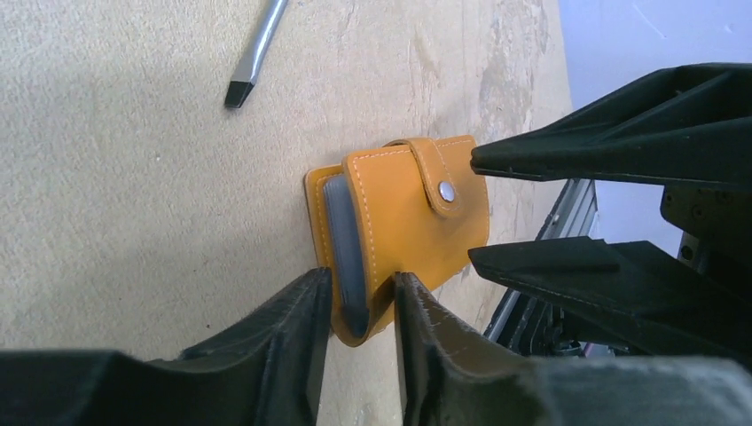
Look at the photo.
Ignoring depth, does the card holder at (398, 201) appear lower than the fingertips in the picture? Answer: No.
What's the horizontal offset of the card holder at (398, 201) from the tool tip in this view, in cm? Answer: 1.4 cm right or so.
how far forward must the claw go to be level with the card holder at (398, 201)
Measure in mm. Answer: Something like 21 mm.
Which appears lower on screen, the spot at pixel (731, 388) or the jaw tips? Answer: The spot at pixel (731, 388) is lower in the image.
